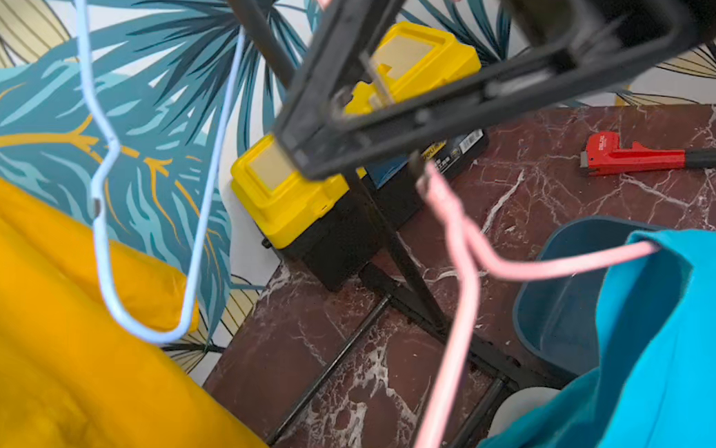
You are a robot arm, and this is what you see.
### Would you say the spot at pixel (307, 346) sits under 1.5 m away from the camera? Reply YES or NO.
YES

### Is the spot at pixel (185, 25) located more distant from the camera compared to the spot at pixel (50, 217)? Reply YES or NO.
YES

### Of the two, the spot at pixel (175, 121) and the spot at pixel (125, 444), which one is farther back?
The spot at pixel (175, 121)

### Judging from the image, how far is the spot at pixel (360, 299) from the spot at pixel (50, 217), in m? Round it.
Approx. 0.38 m

